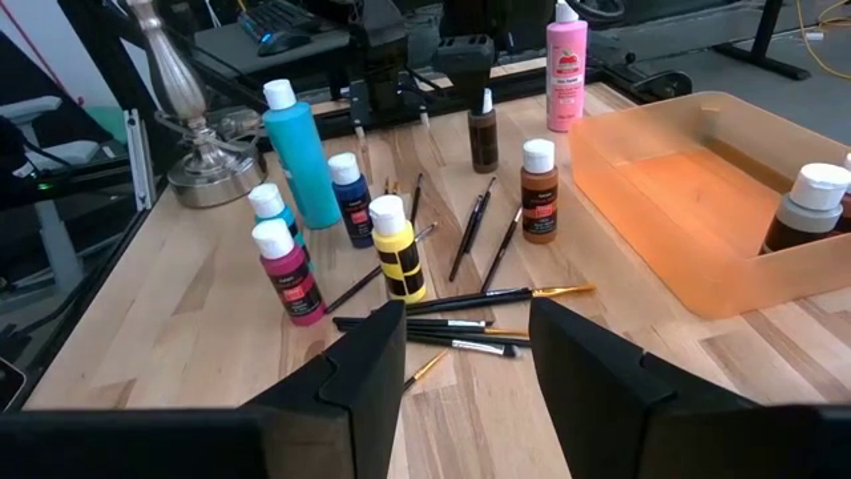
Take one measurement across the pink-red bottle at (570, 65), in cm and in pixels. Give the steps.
True span ≈ 4.7 cm
Opposite edges: (547, 65), (584, 65)
Span in the image = 584 - 547 = 37 px
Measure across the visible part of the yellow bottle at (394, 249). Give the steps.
True span ≈ 3.2 cm
Opposite edges: (378, 254), (415, 245)
Span in the image = sqrt((415 - 378)^2 + (254 - 245)^2) = 38 px
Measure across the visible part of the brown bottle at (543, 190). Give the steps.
True span ≈ 3.2 cm
Opposite edges: (521, 190), (557, 190)
Span in the image = 557 - 521 = 36 px
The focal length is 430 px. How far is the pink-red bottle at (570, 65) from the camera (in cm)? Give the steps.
Depth = focal length * true span / span in the image = 430 * 4.7 / 37 = 54.6 cm
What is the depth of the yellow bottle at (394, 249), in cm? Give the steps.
Depth = focal length * true span / span in the image = 430 * 3.2 / 38 = 36.2 cm
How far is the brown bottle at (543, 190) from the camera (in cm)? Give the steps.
Depth = focal length * true span / span in the image = 430 * 3.2 / 36 = 38.2 cm
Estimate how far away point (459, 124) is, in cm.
67.4
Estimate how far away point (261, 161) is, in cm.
63.3
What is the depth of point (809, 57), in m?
2.630
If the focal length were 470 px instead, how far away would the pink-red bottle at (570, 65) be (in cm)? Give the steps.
Depth = focal length * true span / span in the image = 470 * 4.7 / 37 = 59.7 cm
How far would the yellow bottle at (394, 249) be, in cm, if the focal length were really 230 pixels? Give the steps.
Depth = focal length * true span / span in the image = 230 * 3.2 / 38 = 19.4 cm
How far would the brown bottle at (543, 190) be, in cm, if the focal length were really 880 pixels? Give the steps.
Depth = focal length * true span / span in the image = 880 * 3.2 / 36 = 78.2 cm
